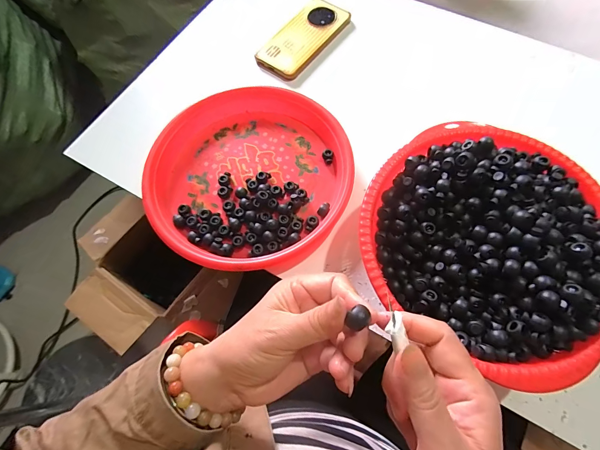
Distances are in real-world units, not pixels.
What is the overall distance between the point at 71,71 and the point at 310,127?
32.44 inches

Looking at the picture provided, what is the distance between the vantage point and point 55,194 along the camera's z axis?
3.201 feet

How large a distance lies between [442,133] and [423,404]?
26.1cm

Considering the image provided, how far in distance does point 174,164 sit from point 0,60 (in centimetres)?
61.9

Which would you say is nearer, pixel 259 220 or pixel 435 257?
pixel 435 257

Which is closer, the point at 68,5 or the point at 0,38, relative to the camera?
the point at 68,5

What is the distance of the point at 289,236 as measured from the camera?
1.196ft

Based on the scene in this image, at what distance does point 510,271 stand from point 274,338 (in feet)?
0.68

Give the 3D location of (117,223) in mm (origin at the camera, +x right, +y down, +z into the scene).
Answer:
(-383, -2, 673)

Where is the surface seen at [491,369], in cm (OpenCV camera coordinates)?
(15.0, 11.2, 23.2)

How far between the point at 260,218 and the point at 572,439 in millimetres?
385

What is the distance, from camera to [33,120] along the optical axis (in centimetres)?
77.2

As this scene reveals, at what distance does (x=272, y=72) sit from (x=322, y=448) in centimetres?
47.8

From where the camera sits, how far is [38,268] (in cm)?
93.7

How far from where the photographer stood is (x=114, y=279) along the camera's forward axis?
62.1 cm

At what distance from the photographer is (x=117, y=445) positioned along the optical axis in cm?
22.4

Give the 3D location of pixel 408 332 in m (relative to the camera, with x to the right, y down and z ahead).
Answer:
(0.067, 0.066, 0.186)

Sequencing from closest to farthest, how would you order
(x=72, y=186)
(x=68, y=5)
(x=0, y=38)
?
(x=68, y=5), (x=0, y=38), (x=72, y=186)

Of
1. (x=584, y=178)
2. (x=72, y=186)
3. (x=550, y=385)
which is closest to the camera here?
(x=550, y=385)

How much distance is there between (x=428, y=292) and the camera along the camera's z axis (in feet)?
0.93

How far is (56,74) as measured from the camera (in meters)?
0.81

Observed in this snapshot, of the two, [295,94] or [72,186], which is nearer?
[295,94]

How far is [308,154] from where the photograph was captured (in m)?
0.42
